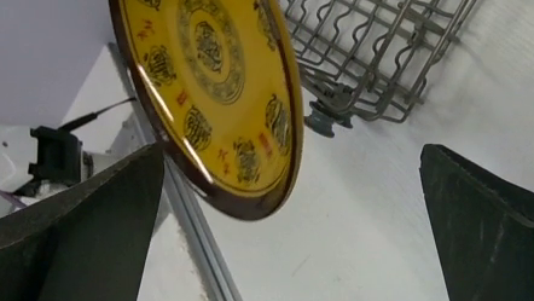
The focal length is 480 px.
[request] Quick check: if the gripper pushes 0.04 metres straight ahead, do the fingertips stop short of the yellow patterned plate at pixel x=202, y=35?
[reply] yep
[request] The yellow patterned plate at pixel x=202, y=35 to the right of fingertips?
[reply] nope
